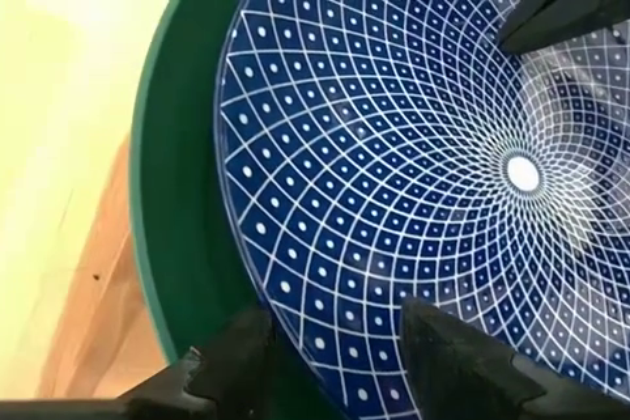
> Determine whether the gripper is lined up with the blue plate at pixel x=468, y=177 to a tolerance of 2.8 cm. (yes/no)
No
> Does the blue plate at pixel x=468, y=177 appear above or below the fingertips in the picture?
Above
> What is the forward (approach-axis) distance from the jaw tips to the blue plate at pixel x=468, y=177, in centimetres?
5.3 cm
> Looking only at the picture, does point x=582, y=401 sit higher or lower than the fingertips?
Lower
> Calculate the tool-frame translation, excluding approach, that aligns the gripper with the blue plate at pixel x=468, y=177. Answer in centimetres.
4.9 cm right; 2.5 cm up
